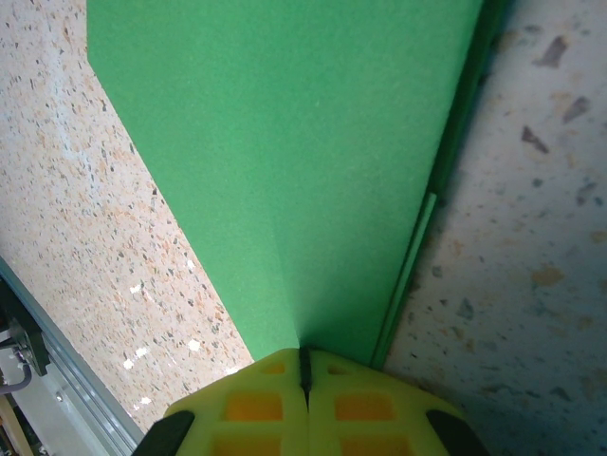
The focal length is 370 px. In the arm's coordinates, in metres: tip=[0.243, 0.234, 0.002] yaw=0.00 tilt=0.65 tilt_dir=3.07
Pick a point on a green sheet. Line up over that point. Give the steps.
Green sheet: at (285, 123)
Where the gripper would land: (312, 367)
Error right in the image ≈ -0.005 m
Error up in the image ≈ 0.060 m
Image right, in the arm's axes = (cos(yaw), sin(yaw)) = (cos(0.00), sin(0.00)) = (1.000, 0.000)
Image up, in the arm's axes = (-sin(yaw), cos(yaw)) = (0.000, 1.000)
Move = error right × image right + error up × image up = -0.005 × (1.000, 0.000) + 0.060 × (0.000, 1.000) = (-0.005, 0.060) m
Target = tip + move = (0.243, 0.234) + (-0.005, 0.060) = (0.238, 0.294) m
Length of the move = √((-0.005)² + 0.060²) = 0.060 m
Lined up to begin with (within 0.02 m)? 0.060 ≥ 0.02, so no
